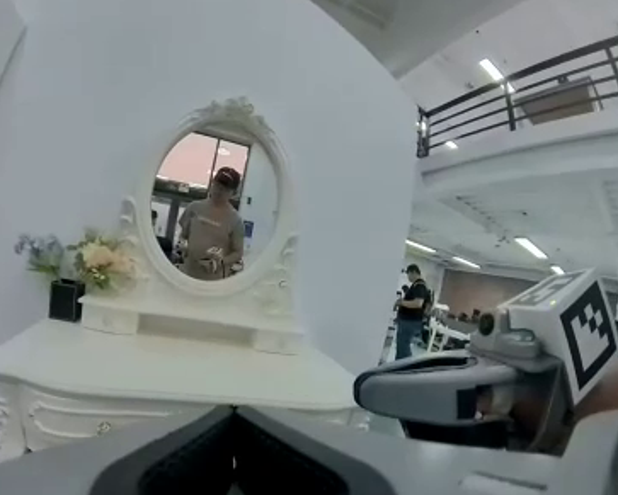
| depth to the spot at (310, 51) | 1070 millimeters. |
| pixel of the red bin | Not found. |
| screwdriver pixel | Screwdriver not visible. |
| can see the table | True. |
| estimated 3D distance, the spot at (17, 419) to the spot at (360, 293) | 1252 millimeters. |
